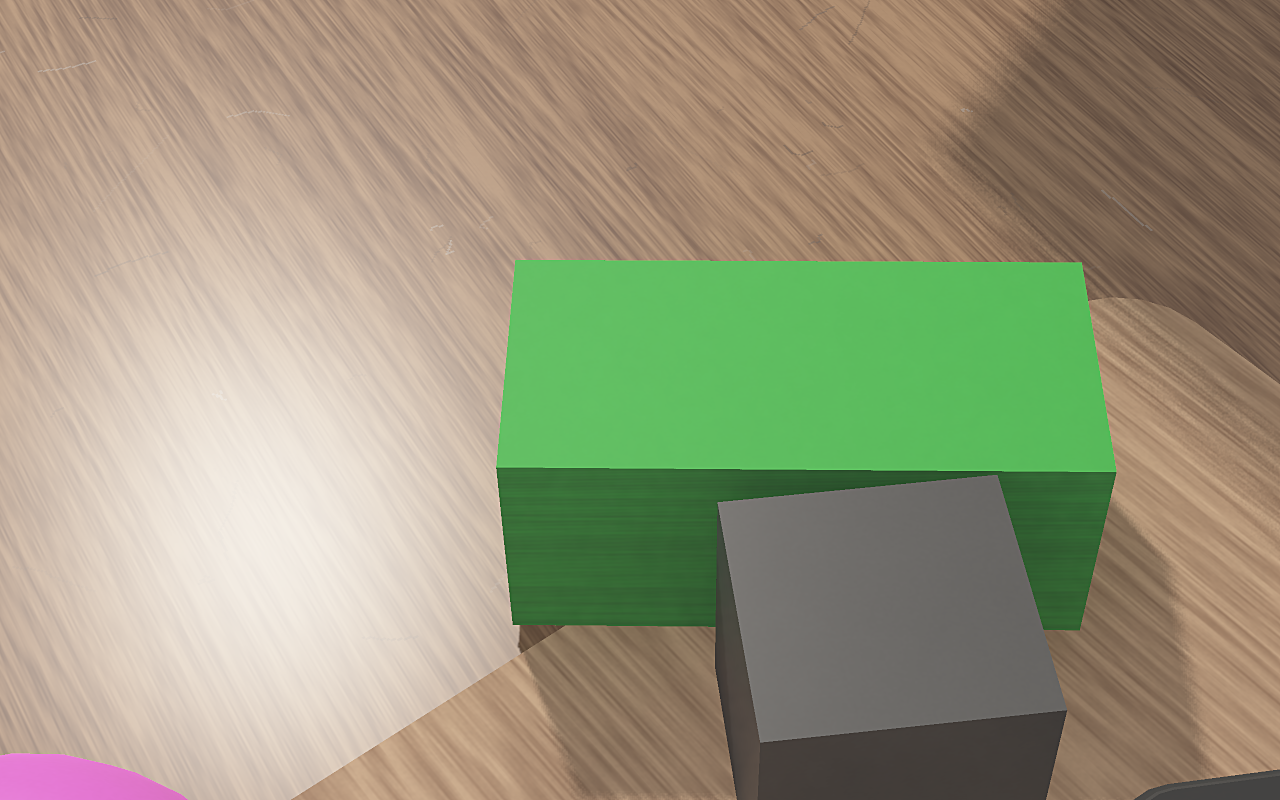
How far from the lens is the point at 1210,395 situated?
0.364 metres

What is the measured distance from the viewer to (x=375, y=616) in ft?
1.110

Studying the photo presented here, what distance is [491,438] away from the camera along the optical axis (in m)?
0.363

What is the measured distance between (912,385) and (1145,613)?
5.6 cm

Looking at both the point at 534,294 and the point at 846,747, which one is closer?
the point at 846,747

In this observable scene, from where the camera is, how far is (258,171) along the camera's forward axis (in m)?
0.411

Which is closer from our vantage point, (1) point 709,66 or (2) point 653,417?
(2) point 653,417

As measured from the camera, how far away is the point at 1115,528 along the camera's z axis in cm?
34.4

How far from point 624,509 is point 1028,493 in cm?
5.9

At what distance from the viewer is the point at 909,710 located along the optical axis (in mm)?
273

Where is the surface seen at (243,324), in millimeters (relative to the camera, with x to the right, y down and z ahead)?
(-72, -14, 383)

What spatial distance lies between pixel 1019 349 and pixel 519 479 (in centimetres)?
7.9

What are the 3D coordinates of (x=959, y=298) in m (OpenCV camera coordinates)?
(0.050, -0.016, 0.326)

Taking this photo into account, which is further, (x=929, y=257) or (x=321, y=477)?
(x=929, y=257)

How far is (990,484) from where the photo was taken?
0.299m

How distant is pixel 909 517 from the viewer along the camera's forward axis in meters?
0.295
